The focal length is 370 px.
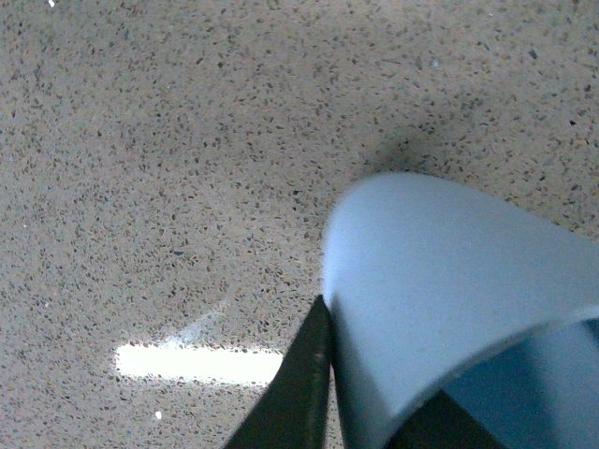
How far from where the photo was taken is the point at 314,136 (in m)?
0.173

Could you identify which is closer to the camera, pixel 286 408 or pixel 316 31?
pixel 286 408

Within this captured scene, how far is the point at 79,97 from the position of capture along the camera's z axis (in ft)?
0.620

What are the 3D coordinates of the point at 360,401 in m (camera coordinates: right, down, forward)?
(0.011, 0.031, 0.067)

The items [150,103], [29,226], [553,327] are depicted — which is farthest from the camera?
[29,226]

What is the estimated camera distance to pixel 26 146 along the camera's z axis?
199 mm

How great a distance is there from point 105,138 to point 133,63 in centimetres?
4.0

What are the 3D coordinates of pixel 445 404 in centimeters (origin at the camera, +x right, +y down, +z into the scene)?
(2.5, 3.0, 6.4)

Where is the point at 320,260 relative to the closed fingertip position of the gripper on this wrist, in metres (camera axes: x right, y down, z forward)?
(0.001, -0.007, 0.080)

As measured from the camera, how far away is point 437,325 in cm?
6.2

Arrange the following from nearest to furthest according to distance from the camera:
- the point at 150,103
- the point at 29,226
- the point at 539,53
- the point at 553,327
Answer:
the point at 553,327 → the point at 539,53 → the point at 150,103 → the point at 29,226

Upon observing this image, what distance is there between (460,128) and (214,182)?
0.380 feet

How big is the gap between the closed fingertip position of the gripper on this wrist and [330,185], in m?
0.085

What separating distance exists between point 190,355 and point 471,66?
0.197 meters

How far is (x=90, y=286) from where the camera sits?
0.677ft

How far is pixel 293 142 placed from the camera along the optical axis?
0.574ft

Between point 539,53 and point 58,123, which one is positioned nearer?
point 539,53

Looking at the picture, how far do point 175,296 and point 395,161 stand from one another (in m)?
0.131

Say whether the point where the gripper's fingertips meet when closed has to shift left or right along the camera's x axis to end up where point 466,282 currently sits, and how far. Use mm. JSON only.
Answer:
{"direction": "right", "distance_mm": 21}

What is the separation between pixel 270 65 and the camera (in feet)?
0.563

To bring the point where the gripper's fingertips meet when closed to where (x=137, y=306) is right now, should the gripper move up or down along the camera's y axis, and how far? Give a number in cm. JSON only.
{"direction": "down", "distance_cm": 2.0}

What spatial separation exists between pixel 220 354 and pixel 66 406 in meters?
0.109

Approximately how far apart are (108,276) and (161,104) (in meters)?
0.097

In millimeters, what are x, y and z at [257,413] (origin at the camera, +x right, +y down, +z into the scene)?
(-7, 31, 62)

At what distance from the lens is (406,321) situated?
0.219 feet

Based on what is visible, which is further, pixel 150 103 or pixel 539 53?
pixel 150 103

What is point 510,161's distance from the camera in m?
0.160
